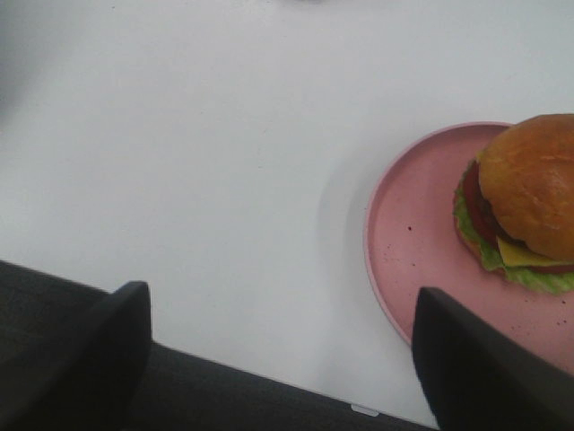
The pink plate at (413, 243) right of the gripper?
A: No B: Yes
B
Estimate the left/right move needed to align the gripper with the burger at (525, 192).
A: 15 centimetres left B: 15 centimetres right
B
What is the distance between the camera and the pink plate at (413, 243)?
A: 55 centimetres B: 88 centimetres C: 34 centimetres
C
Distance the end effector must still advance to come level with the burger at (525, 192)?
A: 5 centimetres B: 9 centimetres C: 16 centimetres D: 2 centimetres
C
